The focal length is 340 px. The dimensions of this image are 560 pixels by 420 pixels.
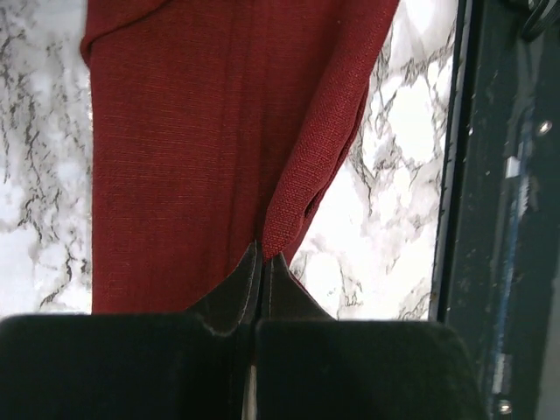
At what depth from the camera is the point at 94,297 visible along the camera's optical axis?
0.17 meters

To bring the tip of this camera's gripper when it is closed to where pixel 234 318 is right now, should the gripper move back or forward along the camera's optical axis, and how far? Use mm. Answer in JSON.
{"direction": "back", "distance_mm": 74}

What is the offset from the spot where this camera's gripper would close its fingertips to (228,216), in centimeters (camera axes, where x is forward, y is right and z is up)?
(3.2, -2.2, 1.7)

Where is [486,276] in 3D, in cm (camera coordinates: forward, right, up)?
(27.6, 16.7, -5.0)

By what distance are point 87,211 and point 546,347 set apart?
1.269 feet

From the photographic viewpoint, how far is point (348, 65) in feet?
0.47

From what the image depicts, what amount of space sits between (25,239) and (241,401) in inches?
5.79

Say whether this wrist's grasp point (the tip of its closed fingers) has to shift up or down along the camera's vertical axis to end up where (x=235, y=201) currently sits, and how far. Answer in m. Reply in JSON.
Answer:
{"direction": "up", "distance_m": 0.025}

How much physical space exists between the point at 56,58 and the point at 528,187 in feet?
1.11

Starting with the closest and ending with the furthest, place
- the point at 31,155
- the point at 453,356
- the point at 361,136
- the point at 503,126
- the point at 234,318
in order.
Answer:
1. the point at 453,356
2. the point at 234,318
3. the point at 31,155
4. the point at 361,136
5. the point at 503,126

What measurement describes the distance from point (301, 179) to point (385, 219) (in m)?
0.12

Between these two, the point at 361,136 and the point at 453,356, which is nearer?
the point at 453,356

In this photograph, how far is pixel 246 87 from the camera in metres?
0.18

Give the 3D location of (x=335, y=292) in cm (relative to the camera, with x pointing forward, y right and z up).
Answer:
(22.5, 3.5, -5.2)

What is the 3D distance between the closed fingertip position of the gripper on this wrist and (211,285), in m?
0.05

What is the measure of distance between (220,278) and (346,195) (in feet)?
0.31

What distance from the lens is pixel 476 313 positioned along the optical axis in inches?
10.88

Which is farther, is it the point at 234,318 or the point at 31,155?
the point at 31,155

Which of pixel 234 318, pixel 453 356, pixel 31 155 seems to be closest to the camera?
pixel 453 356

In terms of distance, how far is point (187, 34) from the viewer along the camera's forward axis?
0.17 metres

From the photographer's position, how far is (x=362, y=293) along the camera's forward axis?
0.23 m

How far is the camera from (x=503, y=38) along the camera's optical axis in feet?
0.85

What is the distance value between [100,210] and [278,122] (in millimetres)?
99

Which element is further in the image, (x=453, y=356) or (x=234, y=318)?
(x=234, y=318)

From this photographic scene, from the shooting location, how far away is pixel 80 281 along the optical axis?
0.17 m

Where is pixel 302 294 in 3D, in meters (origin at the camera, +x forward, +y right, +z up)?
(0.092, 0.005, -0.022)

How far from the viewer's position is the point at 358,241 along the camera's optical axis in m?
0.23
